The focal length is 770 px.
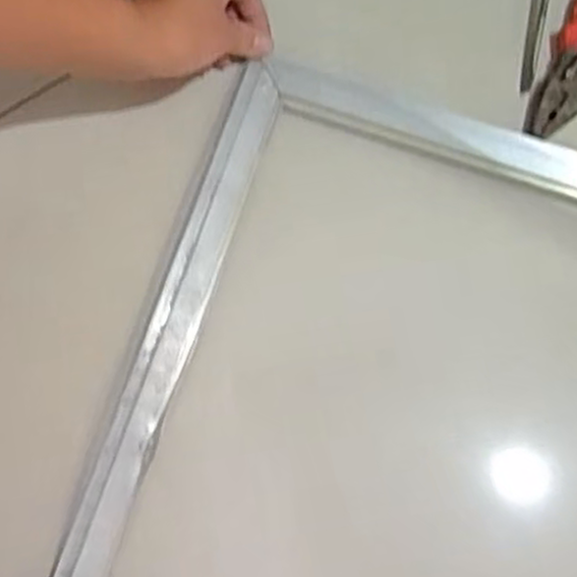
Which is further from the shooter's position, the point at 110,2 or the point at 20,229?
the point at 20,229

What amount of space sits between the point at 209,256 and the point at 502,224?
0.19 metres

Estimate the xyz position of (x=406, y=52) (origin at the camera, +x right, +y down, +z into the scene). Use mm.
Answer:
(80, -161, 520)

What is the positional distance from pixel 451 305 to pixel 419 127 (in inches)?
4.66

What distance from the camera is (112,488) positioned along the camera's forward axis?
1.454 feet

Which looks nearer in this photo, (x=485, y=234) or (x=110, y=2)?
(x=110, y=2)

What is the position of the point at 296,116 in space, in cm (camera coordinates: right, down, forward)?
(0.5, -11.5, 50.5)

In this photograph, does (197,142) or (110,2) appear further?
(197,142)

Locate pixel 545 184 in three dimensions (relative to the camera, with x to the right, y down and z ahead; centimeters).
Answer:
(16.6, -6.8, 50.6)

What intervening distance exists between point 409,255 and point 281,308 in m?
0.09

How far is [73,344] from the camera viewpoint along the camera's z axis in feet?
1.55

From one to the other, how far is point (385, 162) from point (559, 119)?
12.1 centimetres

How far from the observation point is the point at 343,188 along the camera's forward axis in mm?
501

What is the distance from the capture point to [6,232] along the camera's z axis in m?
0.47

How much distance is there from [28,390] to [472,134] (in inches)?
12.86

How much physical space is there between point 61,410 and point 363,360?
0.19 meters

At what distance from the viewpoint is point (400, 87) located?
512 mm

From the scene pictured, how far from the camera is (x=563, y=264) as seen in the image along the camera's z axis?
503 millimetres

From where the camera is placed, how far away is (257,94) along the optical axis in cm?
50.2

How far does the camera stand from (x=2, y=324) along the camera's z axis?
47.0 cm

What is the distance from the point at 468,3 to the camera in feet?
1.75
